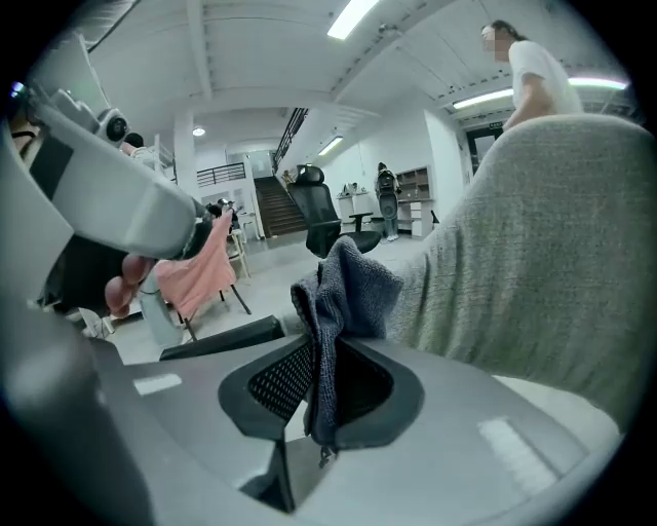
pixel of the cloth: (344, 293)
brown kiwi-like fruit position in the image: brown kiwi-like fruit not found
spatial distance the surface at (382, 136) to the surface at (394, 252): 8.6 feet
